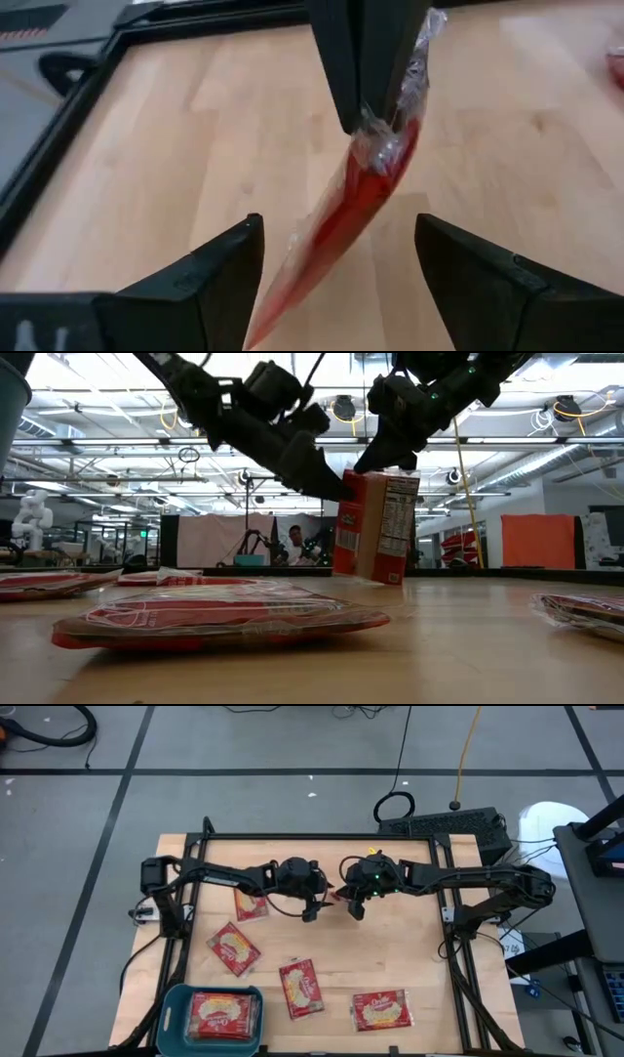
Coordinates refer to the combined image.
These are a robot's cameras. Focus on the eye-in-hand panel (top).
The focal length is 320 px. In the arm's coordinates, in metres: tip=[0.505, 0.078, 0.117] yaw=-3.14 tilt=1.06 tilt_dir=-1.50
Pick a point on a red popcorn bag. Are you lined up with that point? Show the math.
Red popcorn bag: at (362, 186)
Where the gripper would land if it went straight down: (343, 233)
Gap right in the image ≈ 0.006 m
Gap up in the image ≈ -0.007 m (as if seen from straight overhead; perspective puts the point's pixel above the landing spot)
Image right, in the arm's axes = (cos(yaw), sin(yaw)) = (cos(-3.14), sin(-3.14)) = (-1.000, -0.002)
Image up, in the arm's axes = (-sin(yaw), cos(yaw)) = (0.002, -1.000)
Move = gap right × image right + gap up × image up = 0.006 × (-1.000, -0.002) + (-0.007) × (0.002, -1.000) = (-0.006, 0.007) m
Goal = tip + move = (0.505, 0.078) + (-0.006, 0.007) = (0.499, 0.085) m
Length of the move = √((-0.006)² + 0.007²) = 0.009 m
Lined up (within 0.02 m)? 0.009 < 0.02, so yes
